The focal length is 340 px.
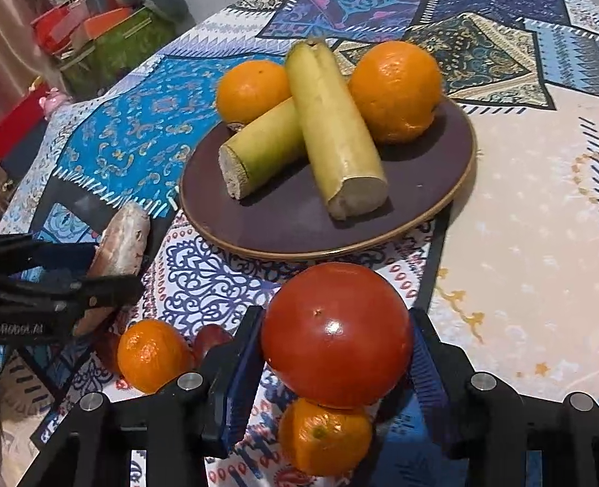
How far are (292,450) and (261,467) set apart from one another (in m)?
0.03

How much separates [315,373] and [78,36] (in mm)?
1602

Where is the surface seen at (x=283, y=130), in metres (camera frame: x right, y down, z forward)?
(-0.011, -0.069, 0.201)

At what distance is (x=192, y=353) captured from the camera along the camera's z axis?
154mm

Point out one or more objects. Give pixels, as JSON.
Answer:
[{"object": "small dark red fruit", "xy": [213, 338]}]

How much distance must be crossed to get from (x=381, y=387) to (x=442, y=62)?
0.31m

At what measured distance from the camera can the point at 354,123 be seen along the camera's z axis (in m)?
0.16

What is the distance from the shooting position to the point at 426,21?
347 millimetres

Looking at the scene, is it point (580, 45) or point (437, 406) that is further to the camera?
point (580, 45)

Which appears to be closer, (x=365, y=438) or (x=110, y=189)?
(x=365, y=438)

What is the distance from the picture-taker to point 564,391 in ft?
0.35

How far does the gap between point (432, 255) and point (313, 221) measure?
6.6 cm

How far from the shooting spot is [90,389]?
15.8 cm

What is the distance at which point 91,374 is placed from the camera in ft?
0.54

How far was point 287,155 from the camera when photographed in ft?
0.67

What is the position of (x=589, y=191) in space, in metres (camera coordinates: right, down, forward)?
(0.176, -0.031, 0.153)

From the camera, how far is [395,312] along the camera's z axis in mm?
97
